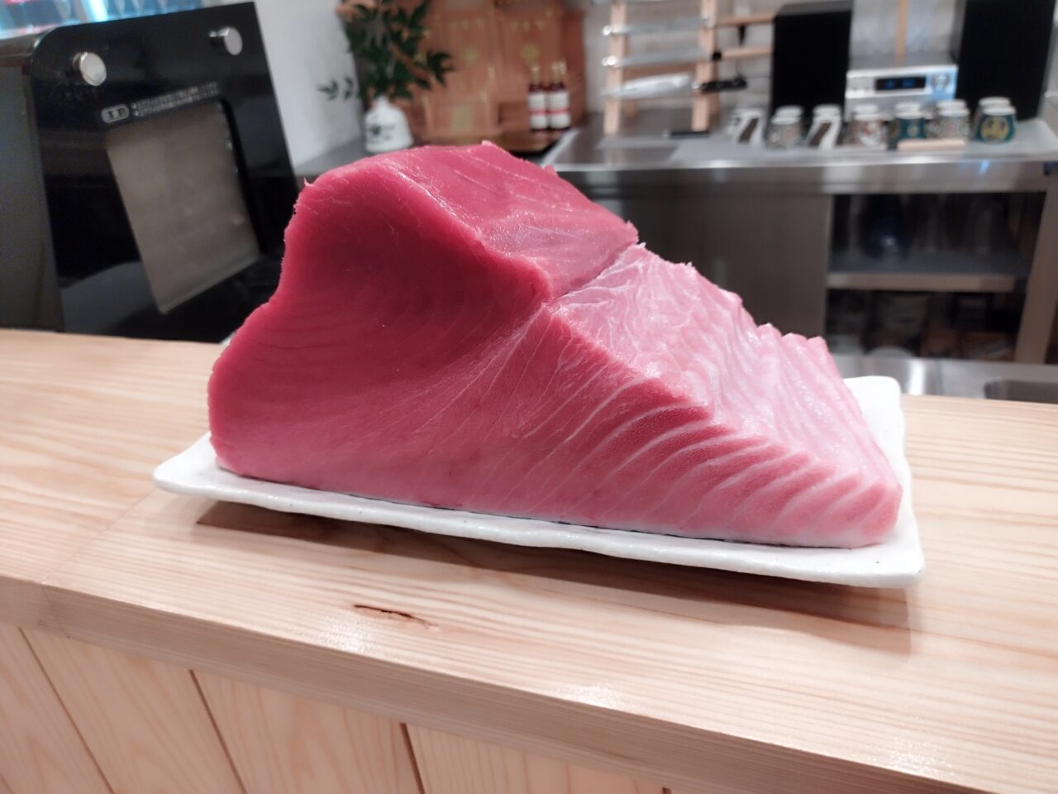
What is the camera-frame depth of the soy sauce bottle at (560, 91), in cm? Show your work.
Edge pixels: (555, 61), (560, 130)
Real size parallel to the image plane: about 18.1 cm
Apparent size = sqrt((560 - 555)^2 + (130 - 61)^2) = 69 px
Focal length: about 820 px
Distance from the camera = focal length * real size / apparent size = 820 * 18.1 / 69 = 215.1 cm
